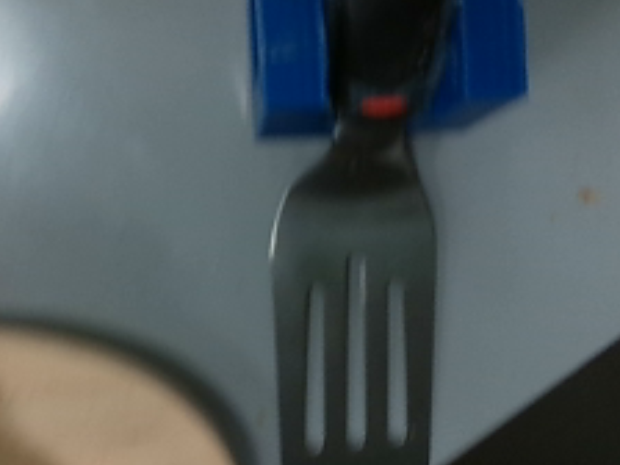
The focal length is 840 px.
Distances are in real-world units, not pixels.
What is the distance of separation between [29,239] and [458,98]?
0.109m

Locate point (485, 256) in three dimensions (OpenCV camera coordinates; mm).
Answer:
(46, 6, 223)

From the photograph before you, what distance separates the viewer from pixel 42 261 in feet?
0.680

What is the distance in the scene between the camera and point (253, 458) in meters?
0.232

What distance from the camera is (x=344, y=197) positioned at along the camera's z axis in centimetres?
20.7

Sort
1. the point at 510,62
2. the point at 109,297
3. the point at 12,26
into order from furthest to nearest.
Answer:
the point at 109,297 → the point at 12,26 → the point at 510,62

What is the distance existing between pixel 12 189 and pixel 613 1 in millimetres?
151

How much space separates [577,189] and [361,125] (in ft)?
0.237

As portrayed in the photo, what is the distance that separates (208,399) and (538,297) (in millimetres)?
92

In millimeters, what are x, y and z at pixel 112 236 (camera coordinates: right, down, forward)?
(-49, 1, 208)

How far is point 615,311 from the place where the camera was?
23.4cm

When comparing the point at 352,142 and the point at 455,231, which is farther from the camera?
the point at 455,231

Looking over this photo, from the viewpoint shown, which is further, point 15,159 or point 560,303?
point 560,303

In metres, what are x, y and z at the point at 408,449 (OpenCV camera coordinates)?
(0.027, 0.061, 0.237)

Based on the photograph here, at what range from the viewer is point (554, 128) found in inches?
8.50

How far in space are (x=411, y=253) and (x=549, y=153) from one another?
43 millimetres

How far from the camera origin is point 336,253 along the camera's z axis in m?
0.212

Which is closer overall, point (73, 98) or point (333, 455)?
point (73, 98)

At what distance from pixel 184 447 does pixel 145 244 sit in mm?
51

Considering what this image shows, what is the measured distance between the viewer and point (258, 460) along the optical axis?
0.233 metres

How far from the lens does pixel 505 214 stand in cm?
22.0

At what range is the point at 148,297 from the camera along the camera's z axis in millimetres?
214

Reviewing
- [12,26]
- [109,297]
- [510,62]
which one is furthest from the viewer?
[109,297]
